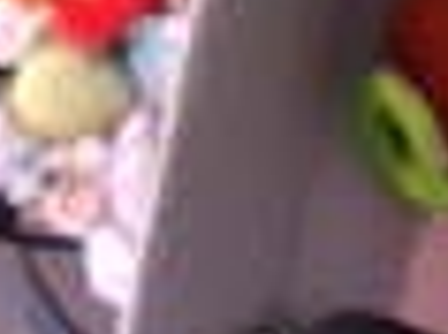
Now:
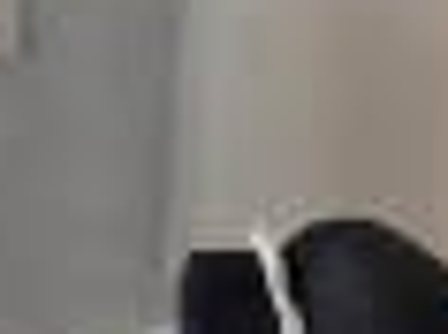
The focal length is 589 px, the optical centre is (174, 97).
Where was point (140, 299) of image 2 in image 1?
out of view
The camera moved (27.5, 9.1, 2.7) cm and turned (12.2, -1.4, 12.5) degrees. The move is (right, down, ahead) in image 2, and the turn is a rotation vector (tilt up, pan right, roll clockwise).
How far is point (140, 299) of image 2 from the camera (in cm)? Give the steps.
In image 1: out of view, so can't triangulate
Depth by eye ≈ 20.0 cm
